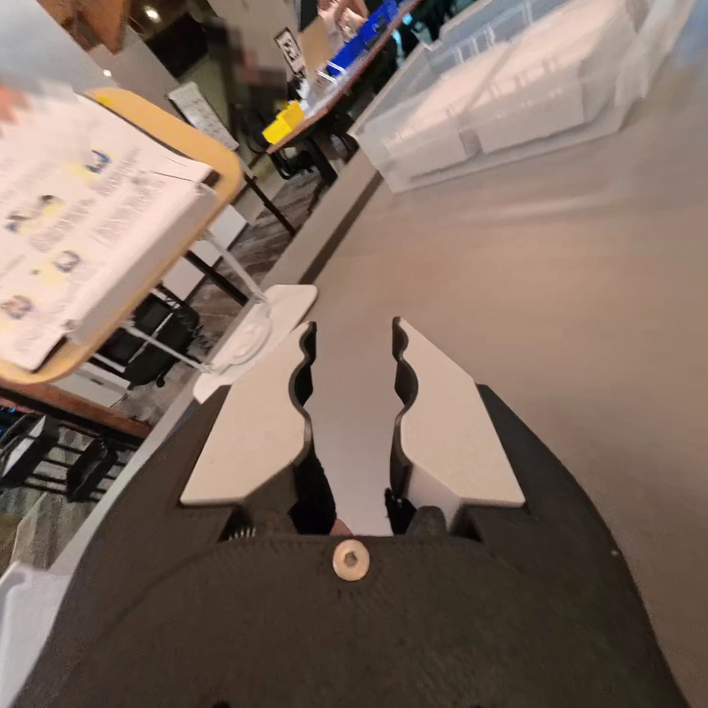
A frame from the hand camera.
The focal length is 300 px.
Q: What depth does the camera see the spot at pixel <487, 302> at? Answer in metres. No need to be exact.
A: The camera is separated from the spot at pixel <487, 302> by 0.24 metres.
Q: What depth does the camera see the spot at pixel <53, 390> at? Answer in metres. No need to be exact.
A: The camera is separated from the spot at pixel <53, 390> by 1.97 metres.
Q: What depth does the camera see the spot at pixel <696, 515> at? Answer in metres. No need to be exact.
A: The camera is separated from the spot at pixel <696, 515> by 0.12 metres.
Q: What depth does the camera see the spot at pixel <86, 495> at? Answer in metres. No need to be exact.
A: The camera is separated from the spot at pixel <86, 495> by 1.49 metres.
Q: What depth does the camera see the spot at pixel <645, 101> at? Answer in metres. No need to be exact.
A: The camera is separated from the spot at pixel <645, 101> by 0.26 metres.
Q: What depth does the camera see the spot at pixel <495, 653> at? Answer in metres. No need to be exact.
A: The camera is separated from the spot at pixel <495, 653> by 0.04 metres.
